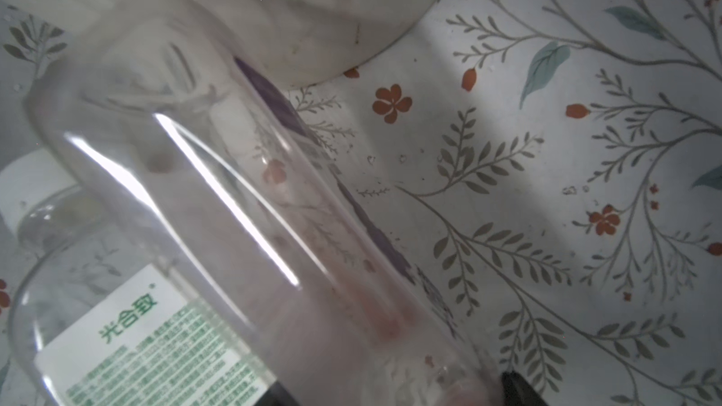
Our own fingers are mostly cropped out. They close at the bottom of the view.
1. Q: how far are the fingertips from the bottle at (x=179, y=137)?
A: 5 centimeters
B: 9 centimeters
B
